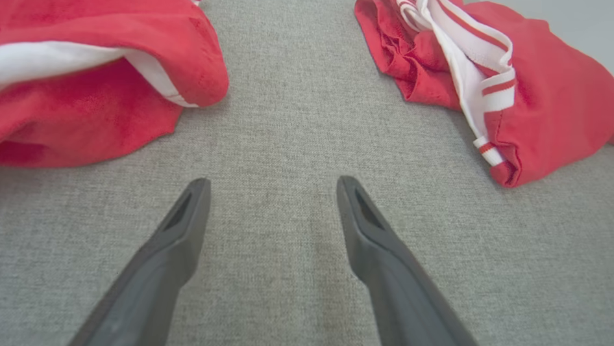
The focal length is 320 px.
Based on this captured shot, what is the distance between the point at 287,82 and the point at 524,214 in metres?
0.146

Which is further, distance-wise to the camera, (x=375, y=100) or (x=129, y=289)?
(x=375, y=100)

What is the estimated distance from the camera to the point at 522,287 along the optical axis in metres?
0.145

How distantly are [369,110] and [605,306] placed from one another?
0.483ft

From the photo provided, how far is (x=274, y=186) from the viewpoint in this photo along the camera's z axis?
146 millimetres

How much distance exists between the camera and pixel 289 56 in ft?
0.675

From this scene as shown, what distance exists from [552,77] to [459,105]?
2.39 inches

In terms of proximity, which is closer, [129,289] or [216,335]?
[129,289]

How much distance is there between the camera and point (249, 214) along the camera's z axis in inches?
5.34

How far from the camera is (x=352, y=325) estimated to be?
120 mm

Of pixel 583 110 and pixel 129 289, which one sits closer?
pixel 129 289

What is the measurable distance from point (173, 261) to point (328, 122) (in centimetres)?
12.1

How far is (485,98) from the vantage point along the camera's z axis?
0.578 feet

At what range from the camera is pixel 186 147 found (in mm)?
147

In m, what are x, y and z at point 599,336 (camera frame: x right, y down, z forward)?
(0.127, 0.071, 0.138)

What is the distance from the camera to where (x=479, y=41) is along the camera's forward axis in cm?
20.5

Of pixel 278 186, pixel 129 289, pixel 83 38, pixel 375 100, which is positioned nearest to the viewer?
pixel 129 289

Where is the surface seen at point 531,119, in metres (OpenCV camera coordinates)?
(0.119, -0.028, 0.174)

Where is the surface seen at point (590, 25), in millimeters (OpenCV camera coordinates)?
(547, -286, 630)

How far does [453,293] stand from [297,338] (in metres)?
0.069

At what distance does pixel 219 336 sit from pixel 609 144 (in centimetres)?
28.4

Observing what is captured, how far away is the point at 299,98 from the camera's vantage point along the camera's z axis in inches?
7.19

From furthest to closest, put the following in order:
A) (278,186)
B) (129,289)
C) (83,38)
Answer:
1. (278,186)
2. (83,38)
3. (129,289)
